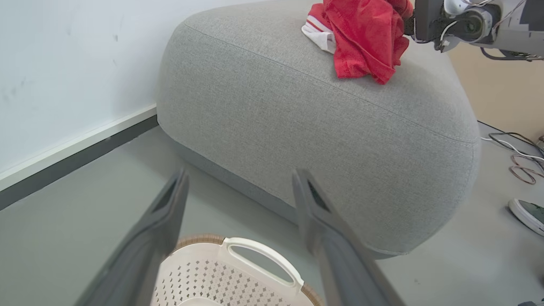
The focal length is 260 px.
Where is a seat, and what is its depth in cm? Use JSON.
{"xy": [297, 114], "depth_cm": 38.5}
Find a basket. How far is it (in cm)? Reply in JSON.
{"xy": [238, 286], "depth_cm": 37.1}
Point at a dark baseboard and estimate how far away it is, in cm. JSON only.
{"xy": [29, 179], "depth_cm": 46.4}
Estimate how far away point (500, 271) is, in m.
0.590
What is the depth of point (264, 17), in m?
0.454
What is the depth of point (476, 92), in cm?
124.0
